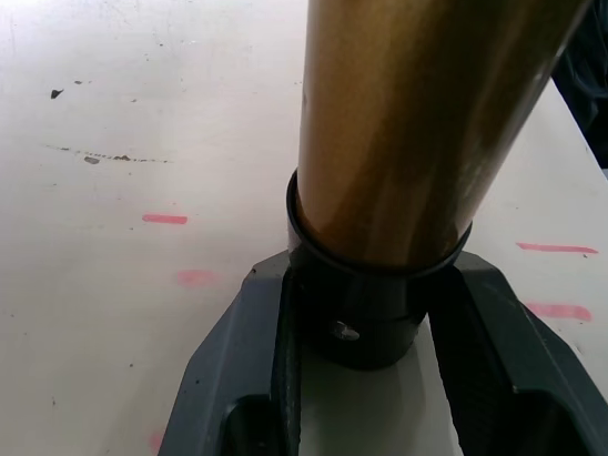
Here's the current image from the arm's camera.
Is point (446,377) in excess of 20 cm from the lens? No
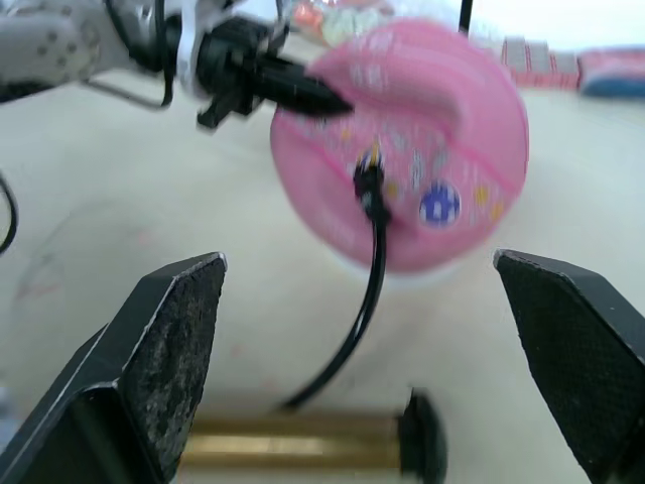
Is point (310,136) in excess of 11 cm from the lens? Yes
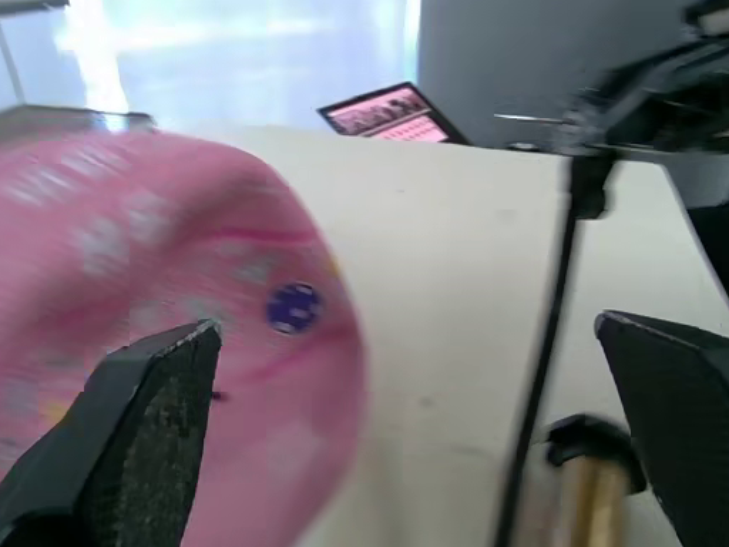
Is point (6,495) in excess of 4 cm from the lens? Yes
